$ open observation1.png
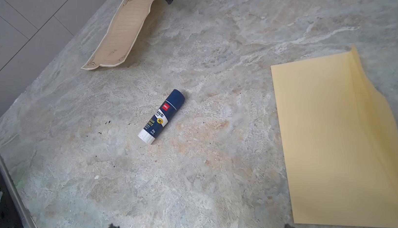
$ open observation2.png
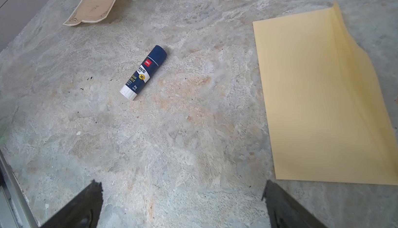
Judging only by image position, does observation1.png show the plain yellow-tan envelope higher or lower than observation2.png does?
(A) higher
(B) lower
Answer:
B
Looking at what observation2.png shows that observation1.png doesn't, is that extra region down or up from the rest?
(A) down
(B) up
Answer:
A
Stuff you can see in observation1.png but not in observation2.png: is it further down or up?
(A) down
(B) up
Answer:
B
